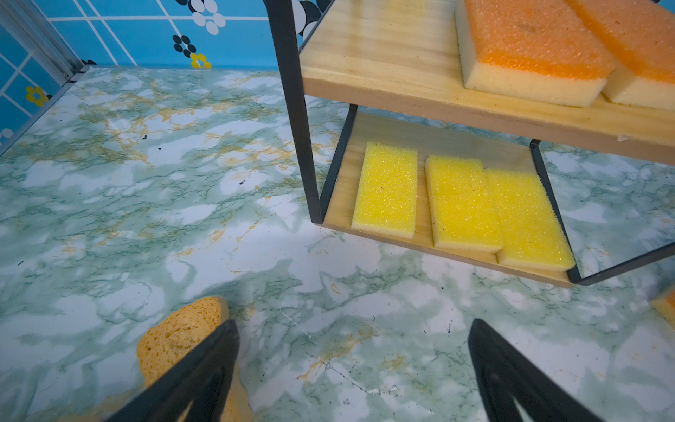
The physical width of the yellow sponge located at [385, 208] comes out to 66 millimeters.
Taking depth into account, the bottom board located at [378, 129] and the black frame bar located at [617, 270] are 295 millimeters apart.
